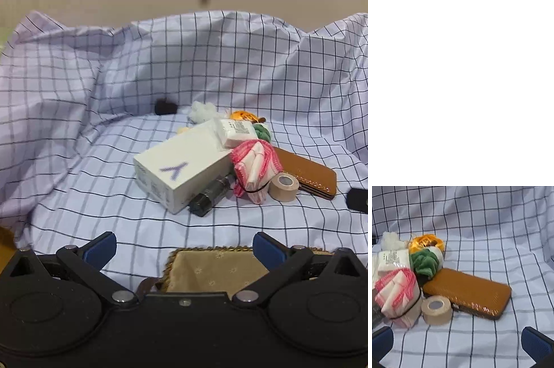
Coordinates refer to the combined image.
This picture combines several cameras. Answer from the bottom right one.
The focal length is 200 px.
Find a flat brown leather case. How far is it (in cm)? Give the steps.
Pixel: (470, 294)
Opposite edges: (426, 281), (507, 304)
Apparent size = √((507 − 426)² + (304 − 281)²) = 84 px
Physical size ≈ 15.6 cm
Depth = focal length × physical size / apparent size = 200 × 15.6 / 84 = 37.1 cm
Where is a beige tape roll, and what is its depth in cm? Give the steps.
Pixel: (437, 310)
Opposite edges: (421, 314), (451, 307)
Apparent size = √((451 − 421)² + (314 − 307)²) = 31 px
Physical size ≈ 4.9 cm
Depth = focal length × physical size / apparent size = 200 × 4.9 / 31 = 31.6 cm
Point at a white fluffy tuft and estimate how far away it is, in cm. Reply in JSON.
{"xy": [391, 240], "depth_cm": 46.1}
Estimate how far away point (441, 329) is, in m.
0.31
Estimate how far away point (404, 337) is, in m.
0.29
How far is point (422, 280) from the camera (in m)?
0.38
